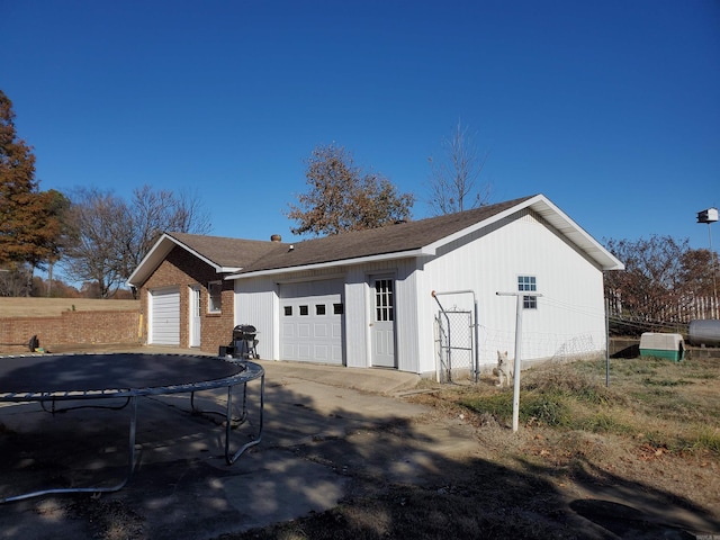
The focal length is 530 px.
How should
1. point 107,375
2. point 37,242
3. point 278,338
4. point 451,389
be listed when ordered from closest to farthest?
1. point 107,375
2. point 451,389
3. point 278,338
4. point 37,242

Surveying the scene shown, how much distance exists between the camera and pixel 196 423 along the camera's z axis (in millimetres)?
7762

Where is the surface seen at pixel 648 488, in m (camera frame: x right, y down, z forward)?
(2.68, 2.03, 4.92)

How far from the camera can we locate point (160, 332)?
848 inches

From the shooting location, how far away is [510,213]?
43.0 feet

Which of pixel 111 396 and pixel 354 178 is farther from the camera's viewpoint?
pixel 354 178

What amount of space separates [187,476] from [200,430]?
212 cm

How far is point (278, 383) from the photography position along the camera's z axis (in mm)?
11367

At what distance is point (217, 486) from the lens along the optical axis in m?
4.95

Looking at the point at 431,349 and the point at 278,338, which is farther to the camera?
the point at 278,338

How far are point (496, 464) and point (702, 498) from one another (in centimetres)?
187

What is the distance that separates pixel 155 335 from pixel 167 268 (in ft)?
10.4

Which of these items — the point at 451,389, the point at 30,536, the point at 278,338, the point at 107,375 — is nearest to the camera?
the point at 30,536

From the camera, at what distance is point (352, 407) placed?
8.92 metres

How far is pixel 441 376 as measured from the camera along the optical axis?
37.6 feet

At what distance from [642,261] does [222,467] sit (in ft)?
62.5

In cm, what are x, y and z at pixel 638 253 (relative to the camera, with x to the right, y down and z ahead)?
(1065, -62, 2025)

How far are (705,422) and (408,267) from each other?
5978mm

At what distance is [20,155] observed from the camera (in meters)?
30.9

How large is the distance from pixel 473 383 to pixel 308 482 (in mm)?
6613

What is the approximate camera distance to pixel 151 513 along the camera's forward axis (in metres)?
4.29

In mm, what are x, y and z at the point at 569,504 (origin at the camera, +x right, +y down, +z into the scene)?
(1788, 1999, 4512)

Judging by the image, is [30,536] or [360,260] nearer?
[30,536]
